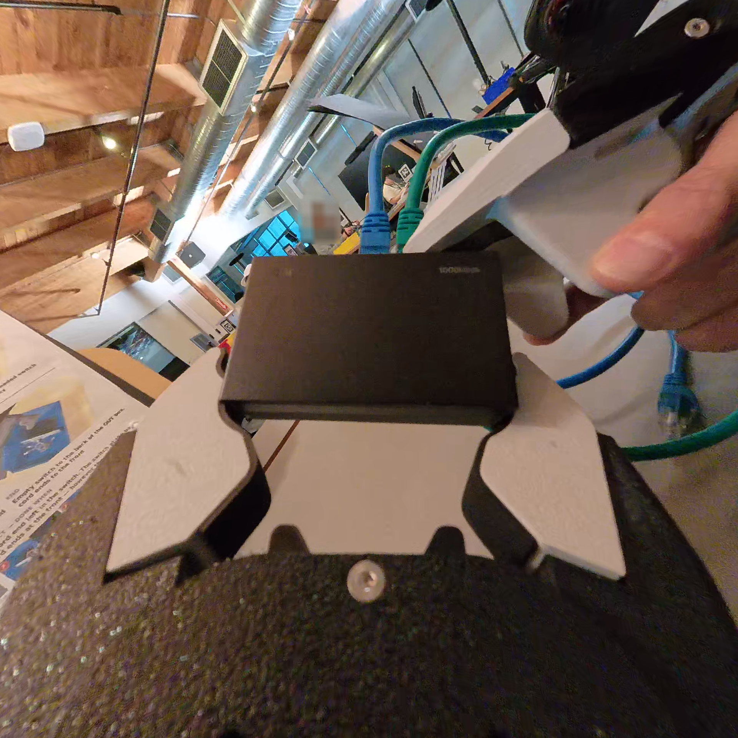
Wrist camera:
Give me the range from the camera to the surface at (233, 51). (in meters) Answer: 2.934 meters
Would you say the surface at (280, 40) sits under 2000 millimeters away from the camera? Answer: No
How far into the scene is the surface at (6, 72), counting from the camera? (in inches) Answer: 98.1 inches
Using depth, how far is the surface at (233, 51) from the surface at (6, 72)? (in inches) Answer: 70.8 inches
